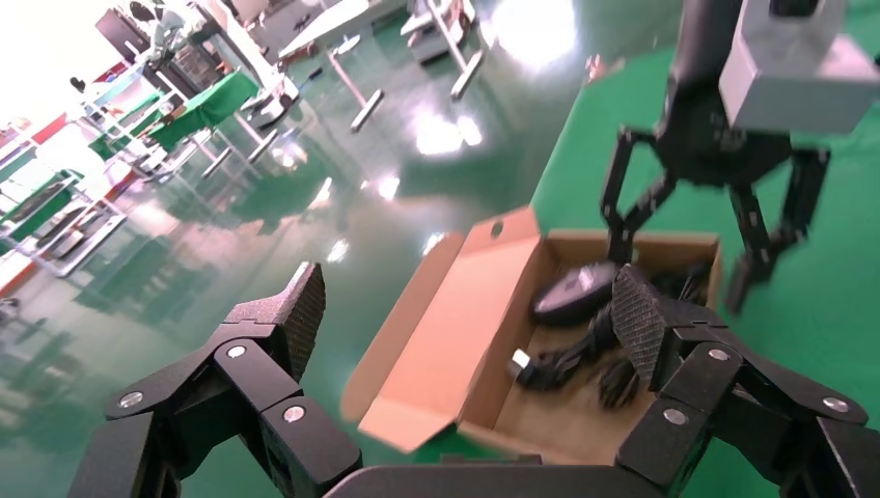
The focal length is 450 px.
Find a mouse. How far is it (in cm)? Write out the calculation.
Location: (573, 292)
Opposite edges: (562, 276), (592, 313)
Size in pixels = sqrt((592 - 562)**2 + (313 - 276)**2) = 48 px
Real size ~ 5.2 cm
Depth = focal length * real size / size in pixels = 450 * 5.2 / 48 = 48.8 cm
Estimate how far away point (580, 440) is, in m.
0.406
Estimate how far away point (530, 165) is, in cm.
204.9
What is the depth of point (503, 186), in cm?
205.1
